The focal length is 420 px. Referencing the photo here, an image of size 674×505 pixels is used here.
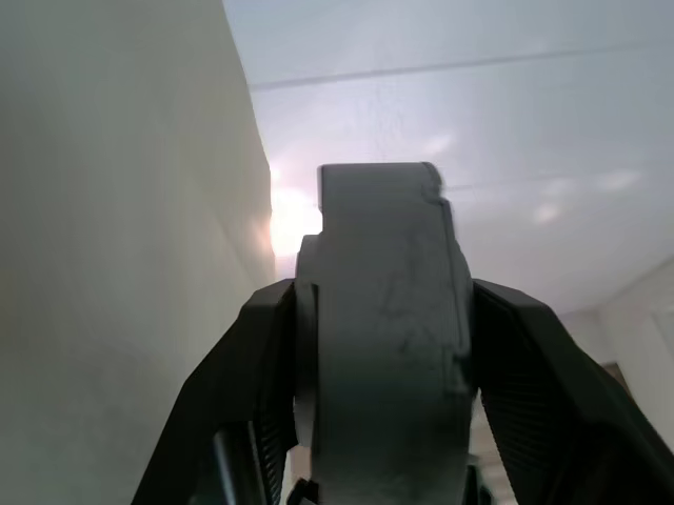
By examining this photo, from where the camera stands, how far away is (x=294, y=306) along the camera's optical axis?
0.087 meters

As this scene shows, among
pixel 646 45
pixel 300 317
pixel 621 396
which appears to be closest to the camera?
pixel 621 396

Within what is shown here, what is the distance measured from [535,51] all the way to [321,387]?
2.933 feet

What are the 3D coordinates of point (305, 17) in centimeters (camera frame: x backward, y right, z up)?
(-75.2, -6.6, 44.3)

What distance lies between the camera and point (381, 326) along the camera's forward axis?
7.6cm

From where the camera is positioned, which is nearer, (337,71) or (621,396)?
(621,396)

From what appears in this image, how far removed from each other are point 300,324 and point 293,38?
2.697 feet

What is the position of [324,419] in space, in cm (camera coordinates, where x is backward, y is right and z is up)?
(-7.4, -0.3, -2.9)

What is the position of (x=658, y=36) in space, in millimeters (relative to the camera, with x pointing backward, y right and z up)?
(-778, 603, 423)

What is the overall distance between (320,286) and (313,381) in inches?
0.72

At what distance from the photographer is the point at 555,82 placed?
2.694 ft

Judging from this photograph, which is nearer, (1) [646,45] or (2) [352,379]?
(2) [352,379]

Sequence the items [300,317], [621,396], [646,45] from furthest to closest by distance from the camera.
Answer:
[646,45] > [300,317] > [621,396]

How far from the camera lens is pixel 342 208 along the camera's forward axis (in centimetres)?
9.1

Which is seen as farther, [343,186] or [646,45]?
[646,45]

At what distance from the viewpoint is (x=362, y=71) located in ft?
2.787

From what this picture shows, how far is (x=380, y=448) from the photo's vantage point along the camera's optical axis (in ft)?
0.244

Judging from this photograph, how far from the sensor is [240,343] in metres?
0.072

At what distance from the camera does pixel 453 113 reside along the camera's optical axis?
33.62 inches

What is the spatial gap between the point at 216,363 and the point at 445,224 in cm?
5.4

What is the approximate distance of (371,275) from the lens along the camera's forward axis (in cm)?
8.1

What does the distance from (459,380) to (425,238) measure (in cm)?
2.9
